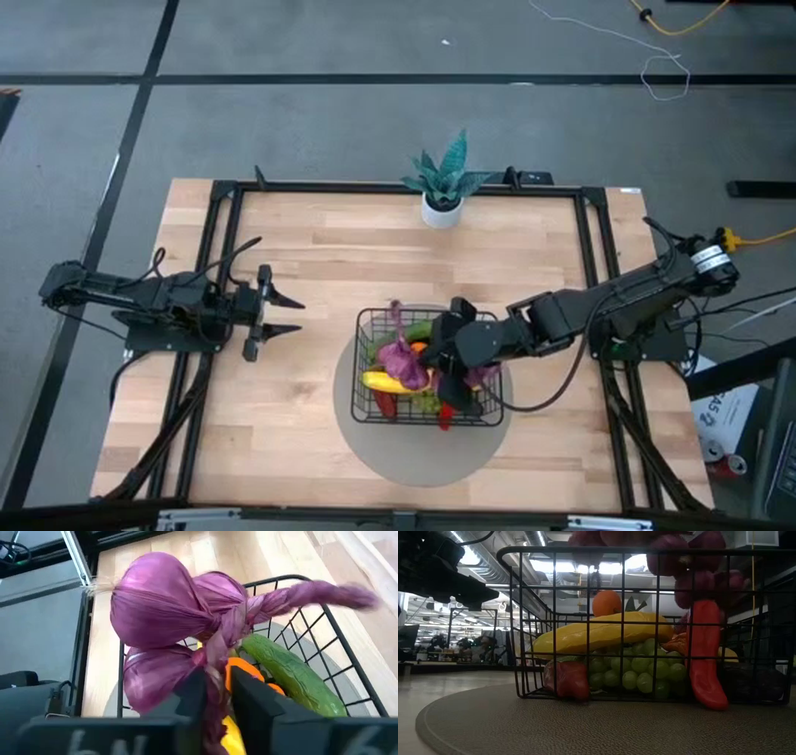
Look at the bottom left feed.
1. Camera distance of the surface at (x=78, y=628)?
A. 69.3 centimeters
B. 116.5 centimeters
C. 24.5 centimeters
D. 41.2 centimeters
D. 41.2 centimeters
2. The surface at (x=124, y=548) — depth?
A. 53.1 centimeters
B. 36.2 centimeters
A. 53.1 centimeters
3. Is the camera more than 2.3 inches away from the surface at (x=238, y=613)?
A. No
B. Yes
B. Yes
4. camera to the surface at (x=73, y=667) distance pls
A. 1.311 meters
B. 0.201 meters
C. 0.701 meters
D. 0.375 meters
D. 0.375 meters
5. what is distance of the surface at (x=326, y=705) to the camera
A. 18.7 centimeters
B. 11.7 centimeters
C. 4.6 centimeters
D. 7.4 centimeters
A. 18.7 centimeters
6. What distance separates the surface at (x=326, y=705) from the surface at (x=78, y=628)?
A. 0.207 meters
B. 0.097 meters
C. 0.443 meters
C. 0.443 meters
